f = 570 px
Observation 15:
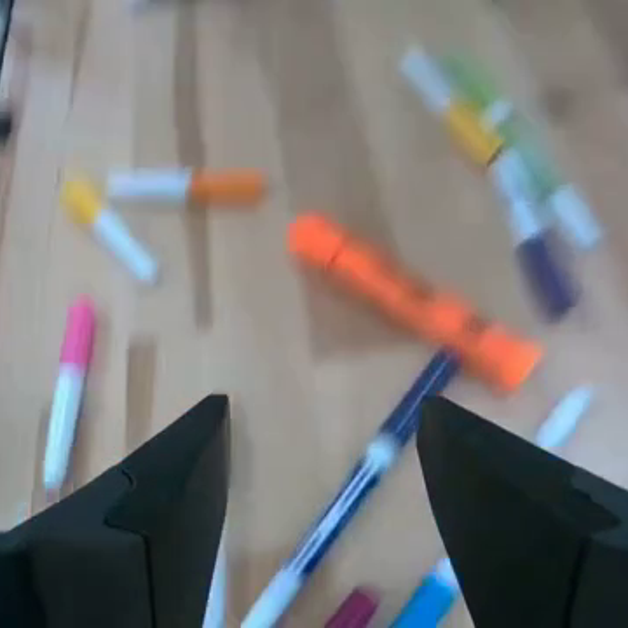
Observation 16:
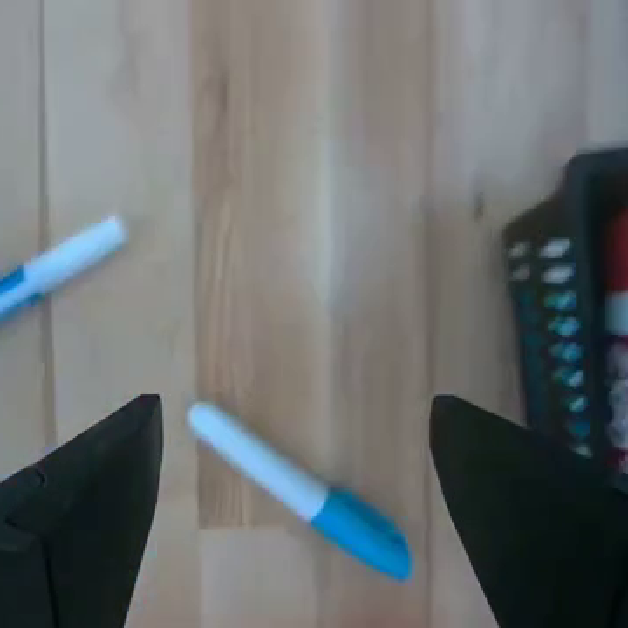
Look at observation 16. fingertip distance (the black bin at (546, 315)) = 3.7 inches
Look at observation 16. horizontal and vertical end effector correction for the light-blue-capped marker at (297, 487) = 0.3 inches right; 2.2 inches down
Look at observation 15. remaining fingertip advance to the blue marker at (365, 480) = 3.2 inches
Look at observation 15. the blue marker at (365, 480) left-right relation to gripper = right
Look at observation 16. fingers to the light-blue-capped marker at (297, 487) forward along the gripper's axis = 2.0 inches
